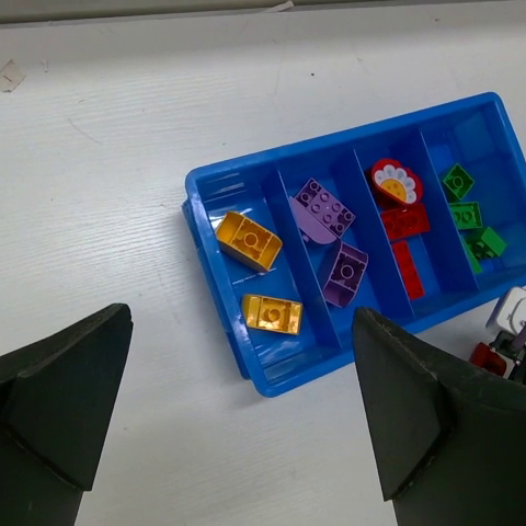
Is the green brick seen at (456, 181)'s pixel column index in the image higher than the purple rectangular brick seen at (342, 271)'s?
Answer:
yes
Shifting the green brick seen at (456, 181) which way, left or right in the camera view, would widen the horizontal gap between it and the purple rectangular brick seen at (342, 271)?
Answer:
right
